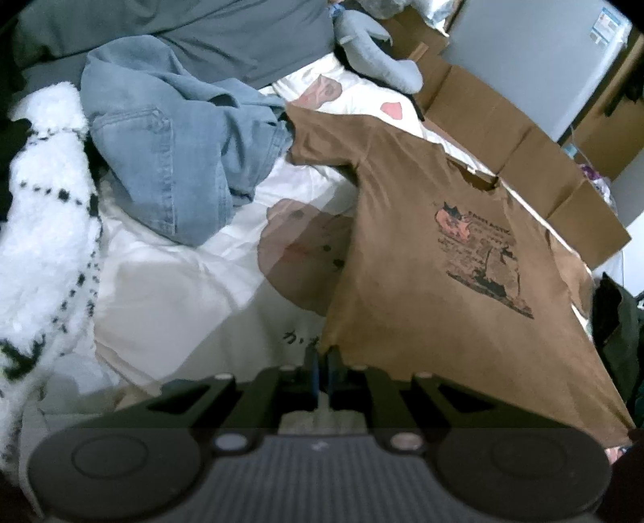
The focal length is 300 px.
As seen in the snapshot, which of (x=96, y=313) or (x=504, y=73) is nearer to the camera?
(x=96, y=313)

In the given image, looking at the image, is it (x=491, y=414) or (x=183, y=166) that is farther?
(x=183, y=166)

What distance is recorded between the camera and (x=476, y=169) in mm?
656

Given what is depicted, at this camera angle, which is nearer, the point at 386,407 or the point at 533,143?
the point at 386,407

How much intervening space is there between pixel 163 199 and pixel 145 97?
14.4 cm

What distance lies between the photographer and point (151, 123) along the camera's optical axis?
10.25 inches

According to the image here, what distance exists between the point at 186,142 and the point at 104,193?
17.1 centimetres

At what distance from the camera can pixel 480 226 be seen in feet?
1.75

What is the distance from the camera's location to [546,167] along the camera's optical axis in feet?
2.02

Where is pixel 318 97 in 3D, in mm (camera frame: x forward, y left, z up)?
(576, 7, 418)

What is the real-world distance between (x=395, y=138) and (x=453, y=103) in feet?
1.10

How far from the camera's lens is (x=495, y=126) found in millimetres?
671

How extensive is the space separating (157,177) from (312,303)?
0.768 feet

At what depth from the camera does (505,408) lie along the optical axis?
0.220 ft

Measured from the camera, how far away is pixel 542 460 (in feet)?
0.14

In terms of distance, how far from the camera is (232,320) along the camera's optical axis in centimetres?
31.4

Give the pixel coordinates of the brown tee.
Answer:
[435, 258]

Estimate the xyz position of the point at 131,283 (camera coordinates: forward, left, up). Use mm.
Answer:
(289, 217, 0)
